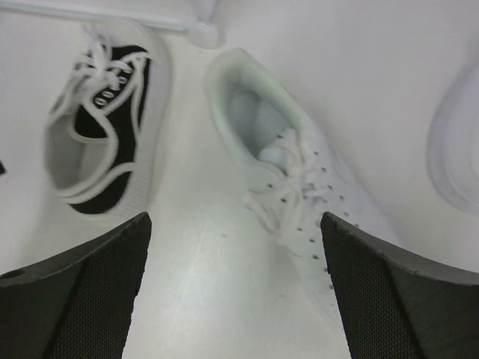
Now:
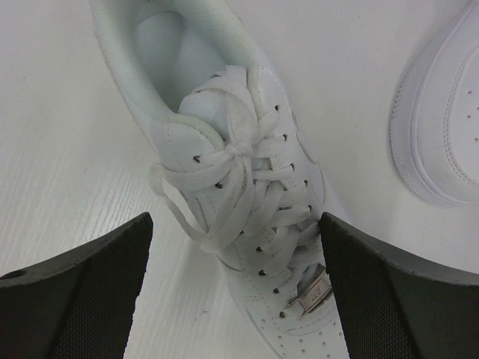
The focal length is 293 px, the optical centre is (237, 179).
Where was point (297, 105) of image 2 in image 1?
[346, 141]
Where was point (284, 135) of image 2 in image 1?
[323, 169]
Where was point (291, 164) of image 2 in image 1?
[328, 186]
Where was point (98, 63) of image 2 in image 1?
[204, 125]
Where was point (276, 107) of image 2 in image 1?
[315, 153]
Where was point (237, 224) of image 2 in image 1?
[295, 223]
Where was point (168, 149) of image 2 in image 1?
[253, 181]
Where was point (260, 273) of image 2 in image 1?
[315, 257]
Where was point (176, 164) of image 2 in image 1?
[258, 189]
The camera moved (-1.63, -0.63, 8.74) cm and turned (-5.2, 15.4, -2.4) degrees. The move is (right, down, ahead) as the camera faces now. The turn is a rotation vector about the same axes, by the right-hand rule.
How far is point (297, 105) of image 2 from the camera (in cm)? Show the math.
In image 1: (346, 141)
Lens distortion: small
With the camera's turn undone = (346, 141) rotated by (5.2, -15.4, 2.4) degrees = (266, 119)
Disparity in x = 266 − 297 = -31 px
Pixels from centre = 266 − 237 = 29 px
Depth = (focal length × move right − pixels from centre × move ahead) ÷ disparity = (293 × (-1.63) − 29 × 8.74) ÷ (-31) = (-477.59 − 253.46) ÷ (-31) = -731.05 ÷ (-31) = 23.6 cm
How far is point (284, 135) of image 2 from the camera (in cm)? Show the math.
In image 1: (323, 169)
Lens distortion: small
With the camera's turn undone = (323, 169) rotated by (5.2, -15.4, 2.4) degrees = (243, 145)
Disparity in x = 243 − 284 = -41 px
Pixels from centre = 243 − 237 = 6 px
Depth = (focal length × move right − pixels from centre × move ahead) ÷ disparity = (293 × (-1.63) − 6 × 8.74) ÷ (-41) = (-477.59 − 52.44) ÷ (-41) = -530.03 ÷ (-41) = 12.9 cm
